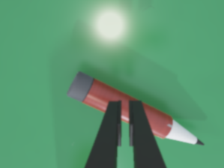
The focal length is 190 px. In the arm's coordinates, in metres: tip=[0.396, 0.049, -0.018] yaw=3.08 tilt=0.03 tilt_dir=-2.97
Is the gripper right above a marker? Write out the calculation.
Marker: at (104, 93)
Spot straight below the gripper: (123, 85)
Offset right in the image ≈ -0.012 m
Offset up in the image ≈ 0.003 m
Image right, in the arm's axes = (cos(yaw), sin(yaw)) = (cos(3.08), sin(3.08)) = (-0.998, 0.062)
Image up, in the arm's axes = (-sin(yaw), cos(yaw)) = (-0.062, -0.998)
Move = offset right × image right + offset up × image up = -0.012 × (-0.998, 0.062) + 0.003 × (-0.062, -0.998) = (0.012, -0.004) m
New position = tip + move = (0.396, 0.049) + (0.012, -0.004) = (0.408, 0.045) m
Distance to move = √(0.012² + (-0.004)²) = 0.013 m
Lined up (within 0.02 m)? 0.013 < 0.02, so yes
